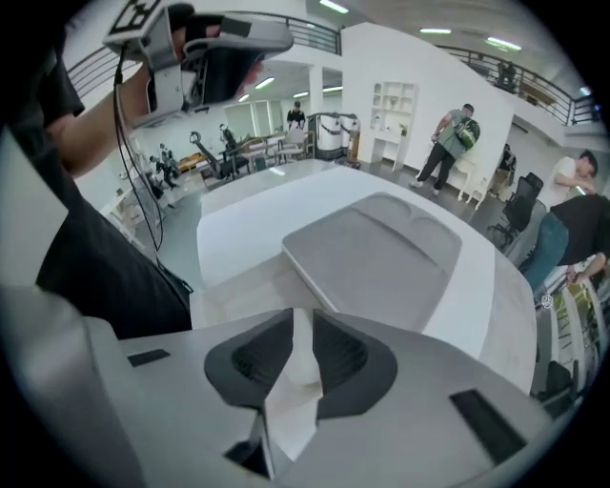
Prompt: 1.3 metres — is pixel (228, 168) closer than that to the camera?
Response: no

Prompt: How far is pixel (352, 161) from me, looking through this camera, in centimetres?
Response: roughly 278.6 centimetres

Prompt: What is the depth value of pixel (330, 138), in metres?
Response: roughly 2.776 metres

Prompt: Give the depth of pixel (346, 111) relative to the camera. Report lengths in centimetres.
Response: roughly 299.7 centimetres

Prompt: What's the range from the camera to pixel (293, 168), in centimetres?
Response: roughly 65.2 centimetres

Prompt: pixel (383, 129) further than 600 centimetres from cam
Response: no

